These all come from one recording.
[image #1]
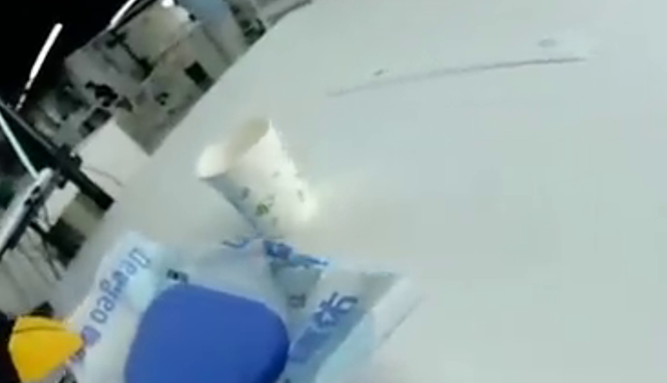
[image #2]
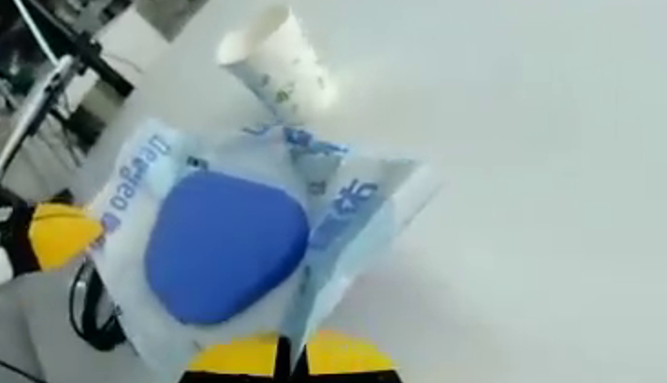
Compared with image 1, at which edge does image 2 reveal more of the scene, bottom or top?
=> bottom
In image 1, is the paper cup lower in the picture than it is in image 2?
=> yes
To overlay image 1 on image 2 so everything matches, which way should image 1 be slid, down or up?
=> up
